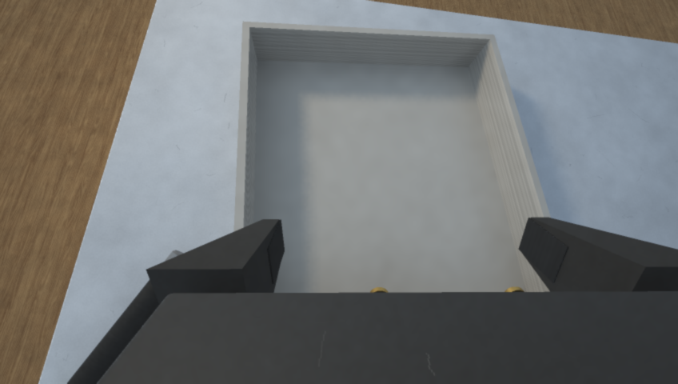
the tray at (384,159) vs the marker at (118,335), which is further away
tray
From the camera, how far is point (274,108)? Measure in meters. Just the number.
0.201
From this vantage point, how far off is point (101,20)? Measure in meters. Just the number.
1.173
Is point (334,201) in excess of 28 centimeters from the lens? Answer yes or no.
No.
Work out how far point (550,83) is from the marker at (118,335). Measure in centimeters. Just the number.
37.8
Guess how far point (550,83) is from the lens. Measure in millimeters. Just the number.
248
